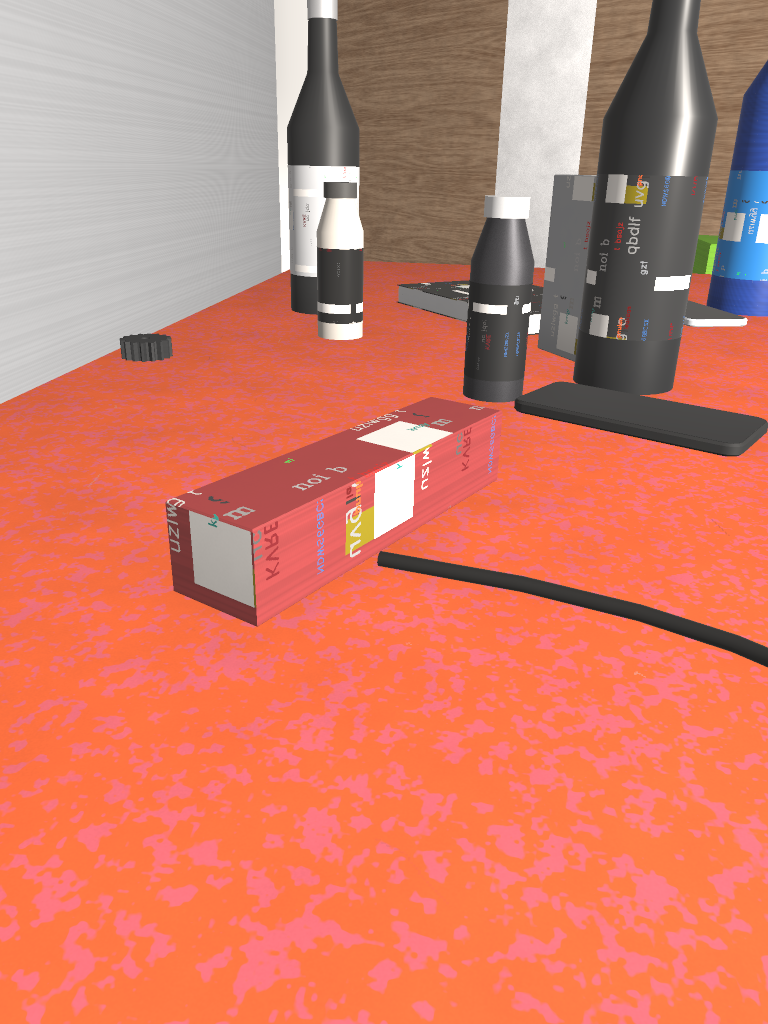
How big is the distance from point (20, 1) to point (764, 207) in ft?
2.477

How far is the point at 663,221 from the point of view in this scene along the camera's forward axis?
547 mm

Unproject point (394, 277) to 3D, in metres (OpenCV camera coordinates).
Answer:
(0.015, -0.346, 1.184)

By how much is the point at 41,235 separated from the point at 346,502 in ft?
1.653

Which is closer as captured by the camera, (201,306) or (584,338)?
(584,338)

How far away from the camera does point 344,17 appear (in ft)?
16.416

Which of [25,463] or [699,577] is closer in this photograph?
[699,577]

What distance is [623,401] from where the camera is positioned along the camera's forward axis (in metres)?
0.547

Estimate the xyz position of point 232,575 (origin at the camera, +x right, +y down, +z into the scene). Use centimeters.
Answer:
(-5.4, 2.3, 28.5)

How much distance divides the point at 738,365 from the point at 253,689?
0.590 metres

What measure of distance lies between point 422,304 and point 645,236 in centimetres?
40.1

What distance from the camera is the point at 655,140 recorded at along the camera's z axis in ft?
1.734

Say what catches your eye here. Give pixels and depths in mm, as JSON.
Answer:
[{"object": "phone", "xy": [645, 417], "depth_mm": 513}]

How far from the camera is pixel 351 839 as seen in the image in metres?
0.198

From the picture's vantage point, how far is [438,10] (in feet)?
14.423

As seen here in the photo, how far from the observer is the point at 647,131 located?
0.528m

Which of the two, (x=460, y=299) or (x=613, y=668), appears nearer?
(x=613, y=668)

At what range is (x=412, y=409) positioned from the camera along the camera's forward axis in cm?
41.0
